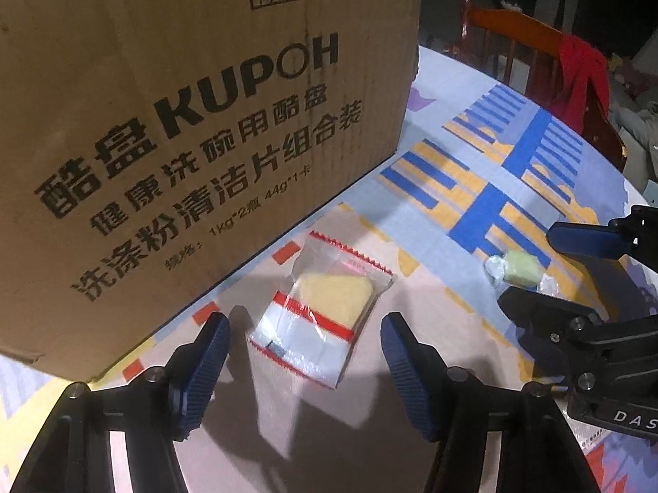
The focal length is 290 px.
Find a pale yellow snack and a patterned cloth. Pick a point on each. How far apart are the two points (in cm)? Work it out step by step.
Pale yellow snack: at (340, 298), depth ≈ 12.0 cm
Patterned cloth: at (293, 456), depth ≈ 9.5 cm
Difference across the image ≈ 6.6 cm
Depth difference = 12.0 - 9.5 = 2.5 cm
Straight-line distance = √(difference across the image² + depth difference²) = √(6.6² + 2.5²) = 7.1 cm
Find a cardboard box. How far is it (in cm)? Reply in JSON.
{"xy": [145, 97], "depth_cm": 5.6}
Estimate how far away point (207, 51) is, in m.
0.059
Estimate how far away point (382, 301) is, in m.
0.129
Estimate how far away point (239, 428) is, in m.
0.102
